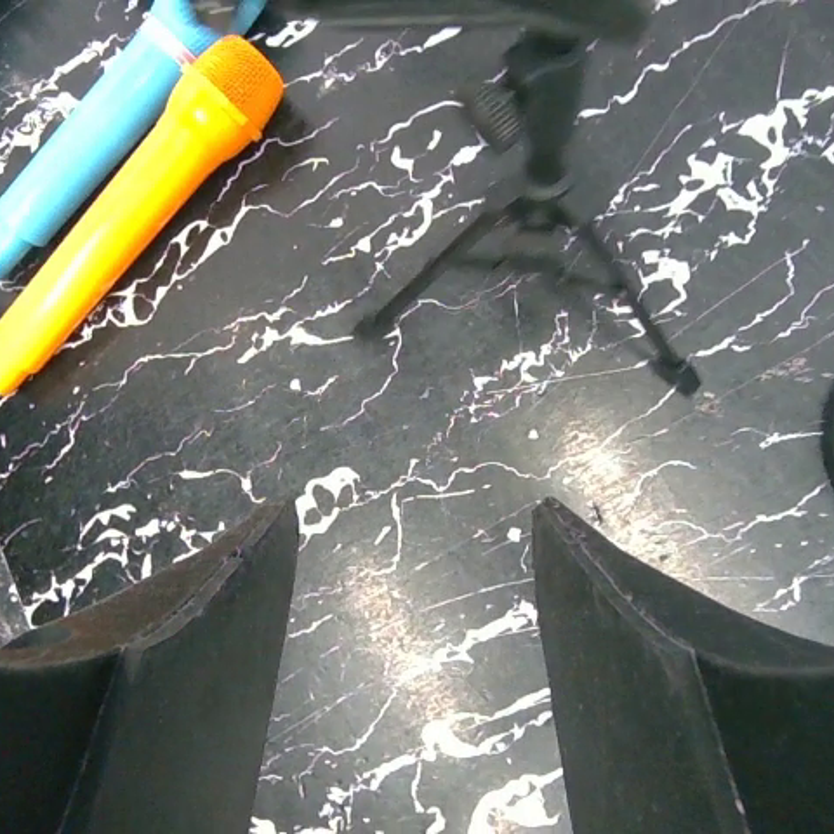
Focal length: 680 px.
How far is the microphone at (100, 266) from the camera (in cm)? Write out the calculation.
Real size ≈ 23.2 cm
Opposite edges: (7, 393), (260, 52)
Size in the image = √((260 - 7)² + (393 - 52)²) = 425 px
Distance from the camera = focal length × real size / size in the image = 680 × 23.2 / 425 = 37.1 cm
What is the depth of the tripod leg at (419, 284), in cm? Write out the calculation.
Real size ≈ 9.9 cm
Opposite edges: (363, 336), (506, 207)
Size in the image = √((506 - 363)² + (336 - 207)²) = 193 px
Distance from the camera = focal length × real size / size in the image = 680 × 9.9 / 193 = 34.9 cm
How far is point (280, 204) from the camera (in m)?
0.38
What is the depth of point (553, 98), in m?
0.19
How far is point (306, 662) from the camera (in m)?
0.34
